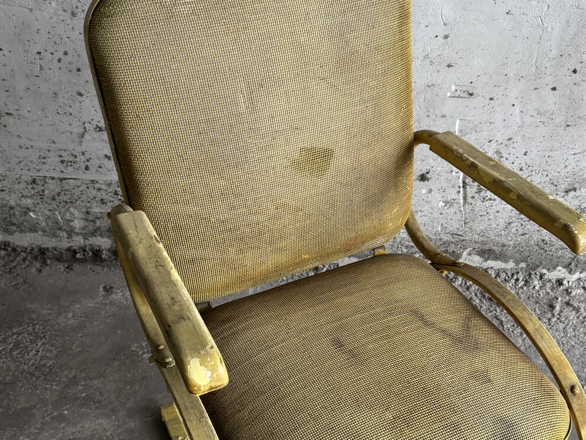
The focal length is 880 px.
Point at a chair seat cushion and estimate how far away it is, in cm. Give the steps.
Pixel: (371, 403)
Opposite edges: (215, 423), (547, 378)
Size in the image = √((547 - 215)² + (423 - 378)²) = 335 px
True size ≈ 46.0 cm
Distance from the camera = focal length × true size / size in the image = 880 × 46.0 / 335 = 120.8 cm
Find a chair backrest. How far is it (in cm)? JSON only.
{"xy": [261, 111], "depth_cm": 129.0}
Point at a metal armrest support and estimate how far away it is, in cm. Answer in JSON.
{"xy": [559, 376], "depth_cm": 126.8}
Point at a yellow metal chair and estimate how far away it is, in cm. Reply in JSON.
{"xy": [324, 347], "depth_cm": 127.5}
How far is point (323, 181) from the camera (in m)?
1.369
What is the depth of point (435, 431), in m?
1.166
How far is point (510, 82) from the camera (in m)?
1.785
